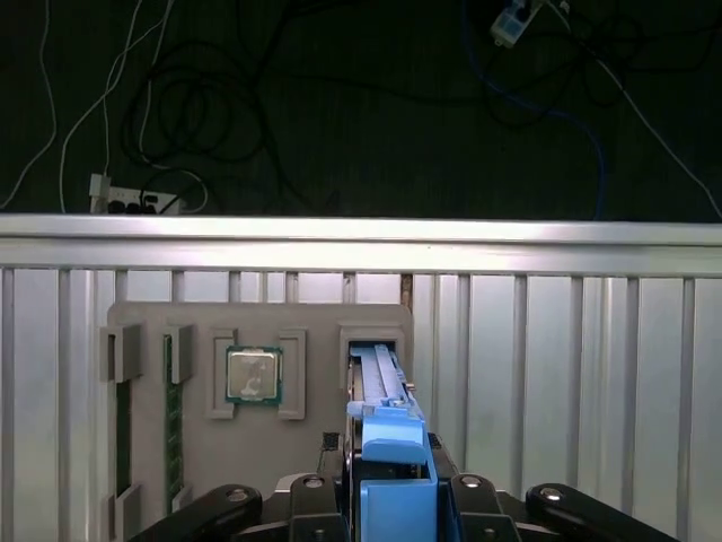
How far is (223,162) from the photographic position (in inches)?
44.92

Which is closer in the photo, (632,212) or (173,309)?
(173,309)

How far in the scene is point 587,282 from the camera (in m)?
0.31

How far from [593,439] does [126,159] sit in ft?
3.97

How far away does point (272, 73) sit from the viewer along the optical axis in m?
1.13

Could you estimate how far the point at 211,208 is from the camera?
44.99 inches

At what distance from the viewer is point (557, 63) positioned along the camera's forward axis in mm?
1128

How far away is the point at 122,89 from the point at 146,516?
1165mm

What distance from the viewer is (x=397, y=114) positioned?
44.58 inches

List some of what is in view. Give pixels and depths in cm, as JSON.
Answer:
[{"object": "processor chip", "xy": [254, 376], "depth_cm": 29.1}, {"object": "ribbed metal table", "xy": [564, 374], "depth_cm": 31.3}, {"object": "blue plastic rail", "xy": [398, 509], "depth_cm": 11.3}, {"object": "grey holder tray", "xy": [306, 328], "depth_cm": 30.2}, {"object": "disk", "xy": [378, 378], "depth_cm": 18.3}]

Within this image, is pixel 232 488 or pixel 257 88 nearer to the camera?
pixel 232 488

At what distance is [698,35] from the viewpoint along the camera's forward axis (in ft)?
3.70

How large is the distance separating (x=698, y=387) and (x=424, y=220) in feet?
0.75

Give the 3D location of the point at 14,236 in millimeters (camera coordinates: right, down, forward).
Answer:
(-243, -28, 309)

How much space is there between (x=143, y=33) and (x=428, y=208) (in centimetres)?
86.2

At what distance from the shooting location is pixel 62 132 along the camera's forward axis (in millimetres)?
1151

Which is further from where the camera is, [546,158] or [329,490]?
[546,158]

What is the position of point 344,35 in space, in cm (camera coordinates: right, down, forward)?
(-4.2, -61.3, 112.6)
